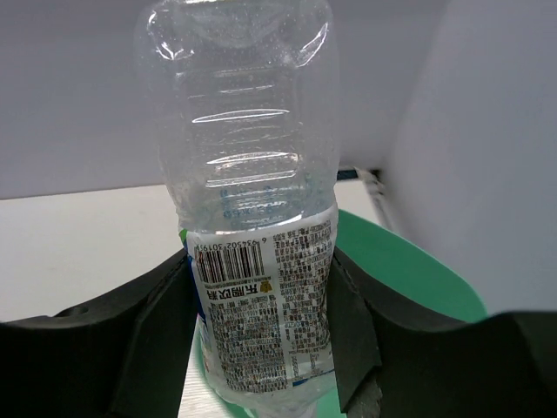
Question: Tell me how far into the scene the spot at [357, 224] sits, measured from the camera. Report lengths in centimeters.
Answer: 35.3

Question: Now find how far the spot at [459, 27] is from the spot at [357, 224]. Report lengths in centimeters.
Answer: 35.9

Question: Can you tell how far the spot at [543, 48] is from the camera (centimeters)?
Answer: 36.4

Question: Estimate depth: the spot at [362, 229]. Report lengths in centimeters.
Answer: 35.5

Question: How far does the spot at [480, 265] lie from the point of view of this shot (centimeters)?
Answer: 49.5

